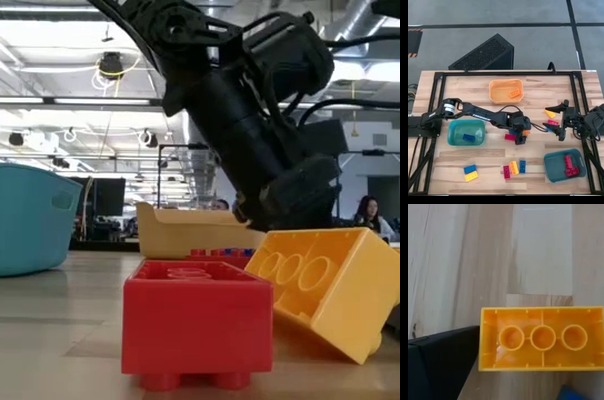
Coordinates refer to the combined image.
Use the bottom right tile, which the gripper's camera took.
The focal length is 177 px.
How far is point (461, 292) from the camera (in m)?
0.109
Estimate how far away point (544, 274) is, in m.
0.110
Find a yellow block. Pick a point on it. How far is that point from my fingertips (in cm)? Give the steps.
Where the fingertips would meet: at (545, 334), depth ≈ 11.0 cm
Yellow block: at (543, 338), depth ≈ 8.9 cm
Ahead = object depth − fingertip depth = 8.9 − 11.0 = -2.1 cm
Right of the fingertips ≈ -0.3 cm
Down from the fingertips ≈ -0.2 cm
Distance = √(ahead² + right² + down²) = √((-2.1)² + (-0.3)² + (-0.2)²) = 2.1 cm
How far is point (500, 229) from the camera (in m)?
0.118
